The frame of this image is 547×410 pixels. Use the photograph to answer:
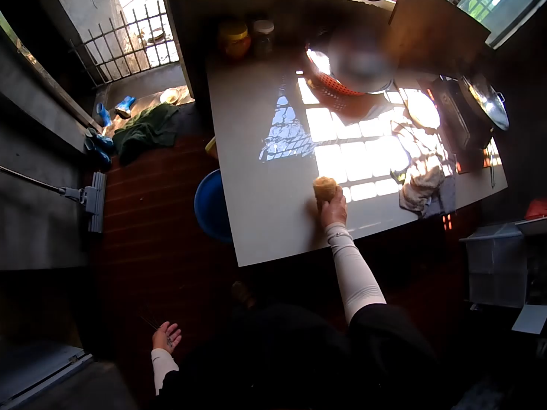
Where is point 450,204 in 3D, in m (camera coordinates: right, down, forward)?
(0.730, -0.003, 0.733)

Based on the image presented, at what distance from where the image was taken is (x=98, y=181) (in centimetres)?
115.9

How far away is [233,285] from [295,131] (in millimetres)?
842

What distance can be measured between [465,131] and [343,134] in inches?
24.70

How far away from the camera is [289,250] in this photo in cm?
60.6

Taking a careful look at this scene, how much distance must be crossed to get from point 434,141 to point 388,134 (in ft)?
0.71

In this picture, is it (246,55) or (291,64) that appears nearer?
(246,55)

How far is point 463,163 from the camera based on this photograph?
2.468 feet

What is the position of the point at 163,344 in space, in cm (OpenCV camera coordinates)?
(-29.0, 37.2, 47.1)

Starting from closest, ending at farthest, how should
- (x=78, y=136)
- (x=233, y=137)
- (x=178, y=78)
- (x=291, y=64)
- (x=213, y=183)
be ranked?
(x=233, y=137), (x=291, y=64), (x=213, y=183), (x=78, y=136), (x=178, y=78)

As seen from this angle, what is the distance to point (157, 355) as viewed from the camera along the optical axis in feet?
1.35

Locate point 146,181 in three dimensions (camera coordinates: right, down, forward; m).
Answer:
(-0.782, -0.145, 1.248)

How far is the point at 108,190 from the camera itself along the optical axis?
122.5 centimetres

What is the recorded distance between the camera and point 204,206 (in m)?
0.94

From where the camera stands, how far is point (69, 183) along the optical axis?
42.08 inches

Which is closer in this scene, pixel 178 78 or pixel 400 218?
pixel 400 218

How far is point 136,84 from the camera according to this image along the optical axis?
1.82m

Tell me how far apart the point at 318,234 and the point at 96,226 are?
1.32m

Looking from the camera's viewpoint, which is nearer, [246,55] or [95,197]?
[246,55]

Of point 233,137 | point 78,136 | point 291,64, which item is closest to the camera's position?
point 233,137

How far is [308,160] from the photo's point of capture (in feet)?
2.25

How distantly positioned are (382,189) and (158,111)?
1463mm

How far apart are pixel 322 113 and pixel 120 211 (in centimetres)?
128.9
